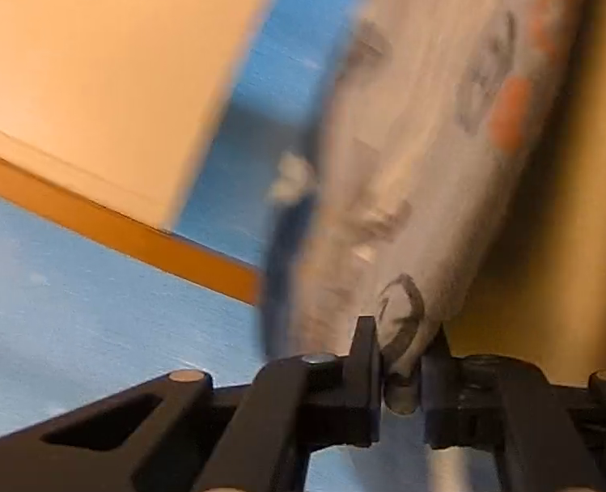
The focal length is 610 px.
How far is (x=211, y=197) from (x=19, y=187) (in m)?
0.143

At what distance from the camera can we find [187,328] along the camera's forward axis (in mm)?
523

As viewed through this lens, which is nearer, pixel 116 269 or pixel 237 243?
pixel 237 243

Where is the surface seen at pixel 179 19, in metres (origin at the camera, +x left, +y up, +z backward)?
(0.086, 0.147, -0.377)

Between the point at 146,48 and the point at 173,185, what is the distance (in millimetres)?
92

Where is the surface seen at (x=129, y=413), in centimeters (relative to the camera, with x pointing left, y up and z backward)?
(2.7, -2.6, -8.8)

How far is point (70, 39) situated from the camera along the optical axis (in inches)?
14.42

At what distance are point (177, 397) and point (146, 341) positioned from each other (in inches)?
17.23

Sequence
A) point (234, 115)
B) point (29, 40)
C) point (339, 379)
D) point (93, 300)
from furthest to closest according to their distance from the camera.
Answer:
point (93, 300) > point (234, 115) > point (29, 40) > point (339, 379)

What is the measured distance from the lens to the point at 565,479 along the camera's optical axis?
2.45 inches

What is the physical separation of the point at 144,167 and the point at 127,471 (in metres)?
0.340

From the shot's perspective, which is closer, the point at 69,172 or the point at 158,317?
the point at 69,172

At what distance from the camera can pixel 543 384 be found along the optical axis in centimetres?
9.2

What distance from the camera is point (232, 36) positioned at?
387mm

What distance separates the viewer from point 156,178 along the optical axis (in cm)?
39.2

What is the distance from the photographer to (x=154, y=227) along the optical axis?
39.4 cm

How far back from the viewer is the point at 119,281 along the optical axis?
508 millimetres
